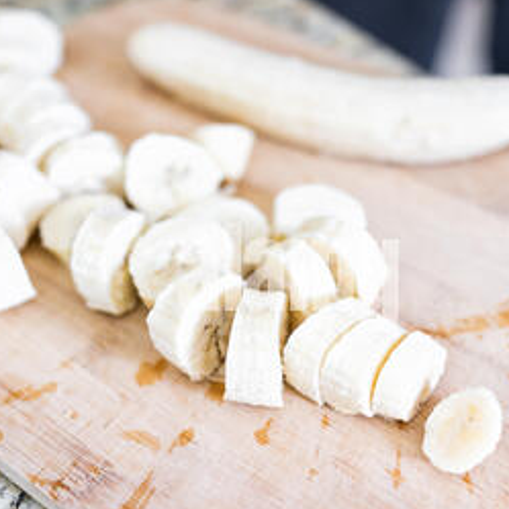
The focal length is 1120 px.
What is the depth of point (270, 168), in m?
0.367
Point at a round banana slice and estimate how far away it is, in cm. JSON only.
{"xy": [256, 348], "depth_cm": 28.7}
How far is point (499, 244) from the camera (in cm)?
33.8
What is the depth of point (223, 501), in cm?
27.5
